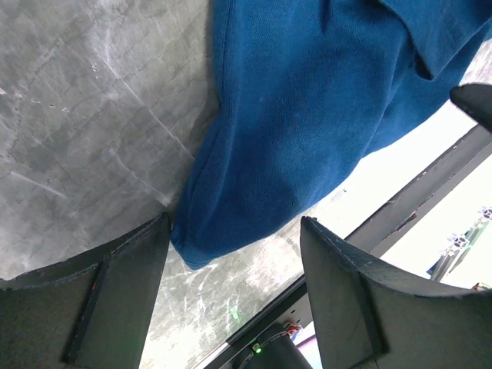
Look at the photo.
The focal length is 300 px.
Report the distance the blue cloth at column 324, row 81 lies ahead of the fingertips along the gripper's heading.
3.9 cm

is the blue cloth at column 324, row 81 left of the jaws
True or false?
False

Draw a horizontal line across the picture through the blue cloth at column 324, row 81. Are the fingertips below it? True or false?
True

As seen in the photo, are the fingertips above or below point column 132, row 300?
Above

